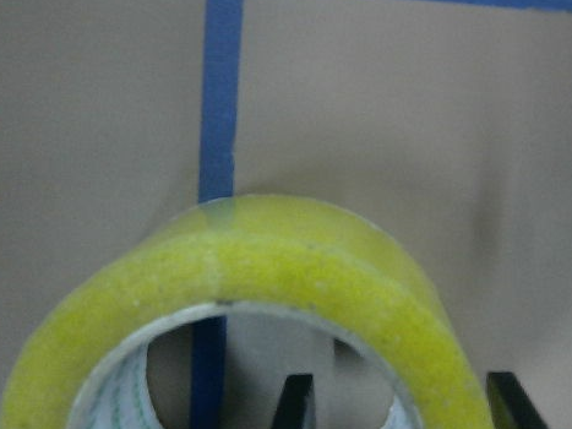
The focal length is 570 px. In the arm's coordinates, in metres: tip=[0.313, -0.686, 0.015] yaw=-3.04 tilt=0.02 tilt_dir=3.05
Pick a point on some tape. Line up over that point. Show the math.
Tape: at (299, 260)
Going straight down, the gripper lands at: (399, 406)
Gap right in the picture ≈ -0.023 m
Gap up in the picture ≈ 0.051 m
Picture right, in the arm's axes = (cos(yaw), sin(yaw)) = (cos(-3.04), sin(-3.04)) = (-0.995, -0.101)
Picture up, in the arm's axes = (-sin(yaw), cos(yaw)) = (0.101, -0.995)
Move = gap right × picture right + gap up × picture up = -0.023 × (-0.995, -0.101) + 0.051 × (0.101, -0.995) = (0.028, -0.048) m
Target = tip + move = (0.313, -0.686) + (0.028, -0.048) = (0.341, -0.734) m
Distance to move = √(0.028² + (-0.048)²) = 0.056 m
Lined up before the move (within 0.02 m)? 0.056 ≥ 0.02, so no
